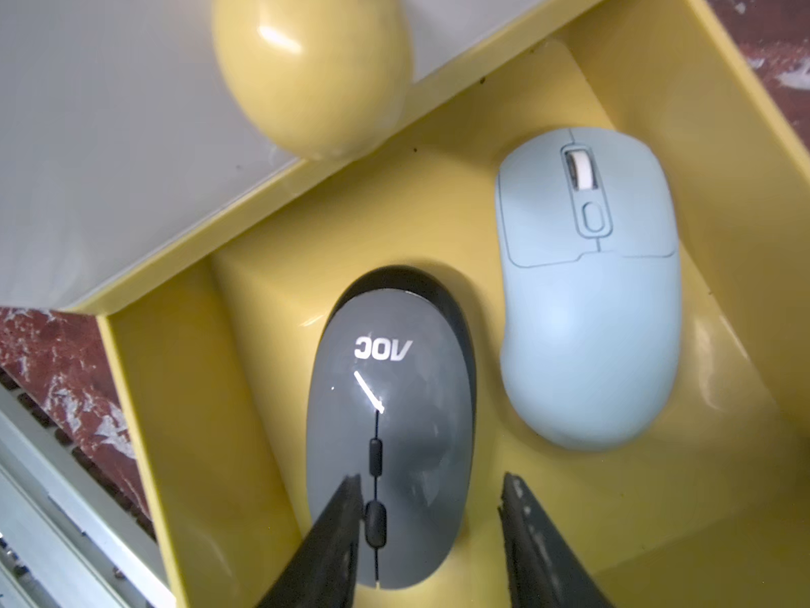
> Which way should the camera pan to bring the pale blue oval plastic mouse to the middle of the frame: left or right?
right
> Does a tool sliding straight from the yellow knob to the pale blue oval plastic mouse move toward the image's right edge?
yes
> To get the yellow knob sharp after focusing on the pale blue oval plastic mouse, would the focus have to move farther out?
no
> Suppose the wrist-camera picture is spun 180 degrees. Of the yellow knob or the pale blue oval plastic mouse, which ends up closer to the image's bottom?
the yellow knob
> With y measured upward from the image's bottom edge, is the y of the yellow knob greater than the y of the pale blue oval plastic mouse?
yes
